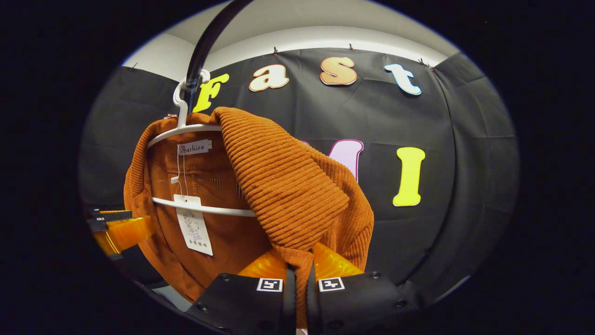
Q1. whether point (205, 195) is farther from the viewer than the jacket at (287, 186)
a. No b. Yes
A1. b

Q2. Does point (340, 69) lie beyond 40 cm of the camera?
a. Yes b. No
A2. a

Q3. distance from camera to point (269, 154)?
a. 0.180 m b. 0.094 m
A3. b

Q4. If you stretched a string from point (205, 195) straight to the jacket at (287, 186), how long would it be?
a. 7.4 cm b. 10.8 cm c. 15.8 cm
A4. b

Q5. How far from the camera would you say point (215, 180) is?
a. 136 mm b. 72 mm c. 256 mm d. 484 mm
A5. a

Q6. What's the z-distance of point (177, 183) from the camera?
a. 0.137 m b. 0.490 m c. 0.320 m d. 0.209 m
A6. a

